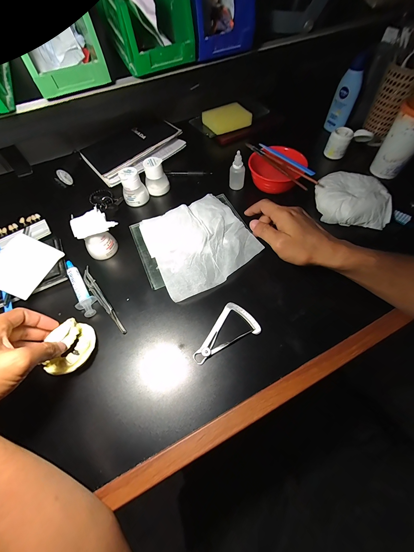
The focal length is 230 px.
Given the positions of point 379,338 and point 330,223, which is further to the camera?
point 330,223

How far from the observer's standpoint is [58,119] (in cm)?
56.6

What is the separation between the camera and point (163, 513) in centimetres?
46.5

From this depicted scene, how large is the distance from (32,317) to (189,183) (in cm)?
38.5

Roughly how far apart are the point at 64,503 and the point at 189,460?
11.9cm

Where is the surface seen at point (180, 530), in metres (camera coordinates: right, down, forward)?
(-0.053, 0.505, 0.453)

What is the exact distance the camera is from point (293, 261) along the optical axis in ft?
1.060

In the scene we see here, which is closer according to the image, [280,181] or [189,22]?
[189,22]

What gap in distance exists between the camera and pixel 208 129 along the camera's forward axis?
23.13 inches

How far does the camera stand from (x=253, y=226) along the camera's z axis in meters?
0.356

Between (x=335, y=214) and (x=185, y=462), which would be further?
(x=335, y=214)

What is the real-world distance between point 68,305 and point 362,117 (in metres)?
0.772

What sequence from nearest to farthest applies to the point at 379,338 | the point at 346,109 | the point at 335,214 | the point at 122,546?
the point at 122,546, the point at 379,338, the point at 335,214, the point at 346,109

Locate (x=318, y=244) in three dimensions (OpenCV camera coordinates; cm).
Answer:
(15.0, -4.2, 30.8)

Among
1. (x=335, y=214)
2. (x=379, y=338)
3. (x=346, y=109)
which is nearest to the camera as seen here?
(x=379, y=338)

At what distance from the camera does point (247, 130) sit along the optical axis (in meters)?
0.584

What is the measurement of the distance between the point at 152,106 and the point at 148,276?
47.7cm

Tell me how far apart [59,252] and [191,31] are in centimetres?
39.6

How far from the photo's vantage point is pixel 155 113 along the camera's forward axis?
586 millimetres

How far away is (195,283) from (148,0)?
15.24 inches

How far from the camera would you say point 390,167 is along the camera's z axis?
0.452 meters

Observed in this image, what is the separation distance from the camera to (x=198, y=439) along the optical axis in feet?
0.869

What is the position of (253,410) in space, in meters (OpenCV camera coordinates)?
(0.057, 0.164, 0.277)
